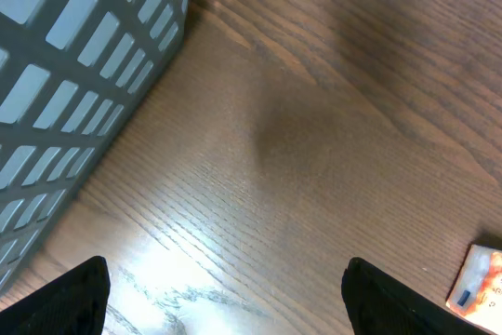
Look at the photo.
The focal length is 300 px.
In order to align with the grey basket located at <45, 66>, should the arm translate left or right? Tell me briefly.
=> Going by the photo, left.
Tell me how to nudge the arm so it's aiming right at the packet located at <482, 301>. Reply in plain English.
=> 19.0 centimeters to the right and 11.0 centimeters down in the tool frame.
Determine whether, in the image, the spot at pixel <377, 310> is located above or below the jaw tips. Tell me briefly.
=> The spot at pixel <377, 310> appears below the jaw tips in the image.
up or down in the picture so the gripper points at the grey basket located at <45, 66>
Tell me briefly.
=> Up, as the camera sees it.
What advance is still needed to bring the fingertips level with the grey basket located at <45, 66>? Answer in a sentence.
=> That'd be 5.4 centimeters.
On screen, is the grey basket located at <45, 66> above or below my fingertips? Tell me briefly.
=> In the frame, the grey basket located at <45, 66> is above the fingertips.
